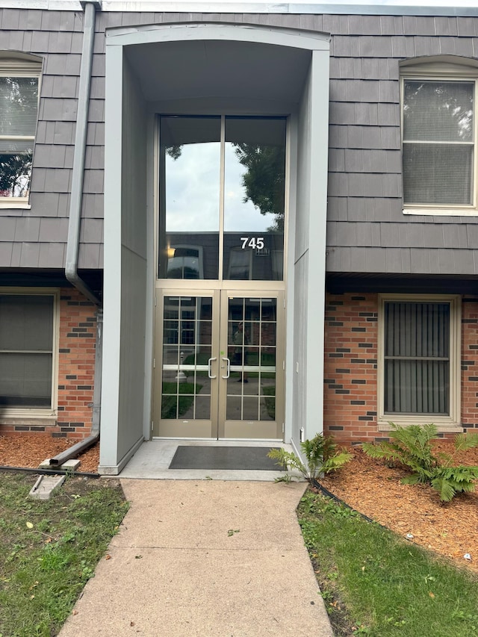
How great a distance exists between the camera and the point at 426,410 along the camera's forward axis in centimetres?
585

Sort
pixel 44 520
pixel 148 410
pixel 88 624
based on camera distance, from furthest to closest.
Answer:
pixel 148 410, pixel 44 520, pixel 88 624

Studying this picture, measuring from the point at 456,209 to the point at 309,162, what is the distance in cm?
209

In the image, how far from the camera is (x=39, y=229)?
5090 millimetres

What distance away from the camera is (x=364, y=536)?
10.9 feet

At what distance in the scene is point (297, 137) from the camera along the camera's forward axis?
574 cm

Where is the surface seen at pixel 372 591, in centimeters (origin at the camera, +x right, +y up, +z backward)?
(84, -173, -268)

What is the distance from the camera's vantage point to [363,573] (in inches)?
113

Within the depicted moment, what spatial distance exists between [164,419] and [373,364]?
115 inches

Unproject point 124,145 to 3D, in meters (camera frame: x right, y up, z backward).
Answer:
(-1.25, 1.88, -4.62)

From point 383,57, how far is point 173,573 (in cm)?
587

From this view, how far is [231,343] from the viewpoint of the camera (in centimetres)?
585

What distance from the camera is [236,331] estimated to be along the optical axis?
19.2 ft

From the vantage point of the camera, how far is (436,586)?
8.98 ft

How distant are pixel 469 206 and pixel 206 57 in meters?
3.65

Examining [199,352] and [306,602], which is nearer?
[306,602]

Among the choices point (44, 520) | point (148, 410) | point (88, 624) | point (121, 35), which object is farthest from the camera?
point (148, 410)

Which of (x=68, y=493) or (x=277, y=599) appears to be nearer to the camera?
(x=277, y=599)

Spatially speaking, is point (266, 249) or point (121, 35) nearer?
point (121, 35)

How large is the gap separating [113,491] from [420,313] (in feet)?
14.7

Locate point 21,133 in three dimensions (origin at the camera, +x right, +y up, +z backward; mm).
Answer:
(-2819, 2399, -5492)

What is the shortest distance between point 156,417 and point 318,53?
15.8ft

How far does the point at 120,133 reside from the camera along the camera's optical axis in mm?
4496
